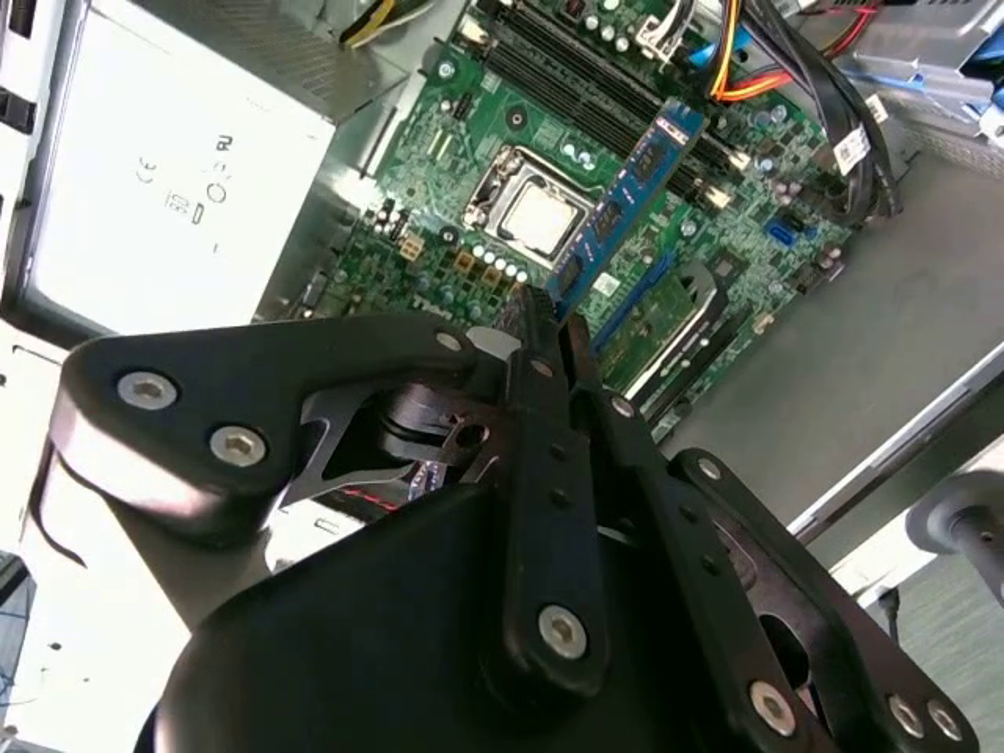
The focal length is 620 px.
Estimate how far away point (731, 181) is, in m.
0.32
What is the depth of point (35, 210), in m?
0.21
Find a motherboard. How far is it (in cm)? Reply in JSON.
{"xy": [542, 94], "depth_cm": 31.6}
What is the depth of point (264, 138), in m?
0.20
